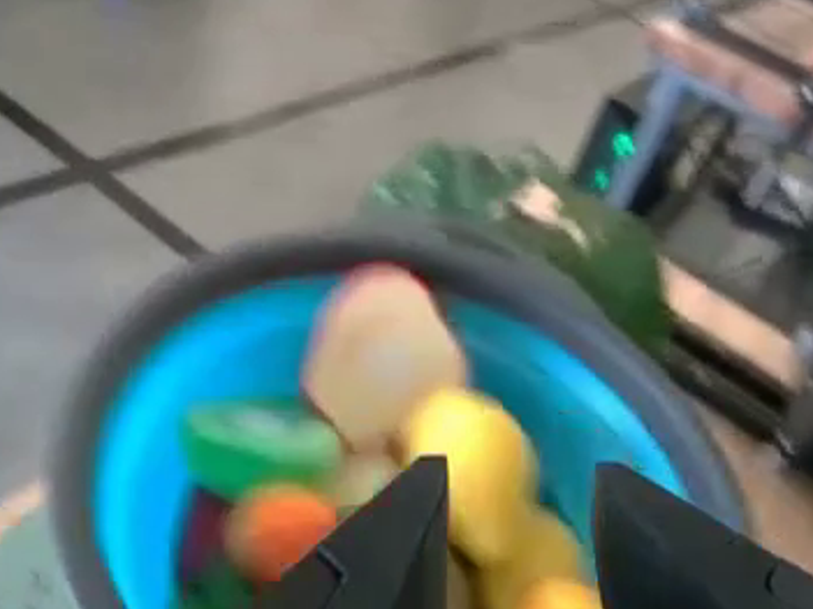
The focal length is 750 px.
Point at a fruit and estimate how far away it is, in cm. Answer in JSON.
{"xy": [459, 424], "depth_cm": 23.2}
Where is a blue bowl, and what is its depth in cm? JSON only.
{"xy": [207, 343], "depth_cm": 23.2}
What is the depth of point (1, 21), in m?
2.390
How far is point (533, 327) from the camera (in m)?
0.279
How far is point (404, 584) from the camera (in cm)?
6.9
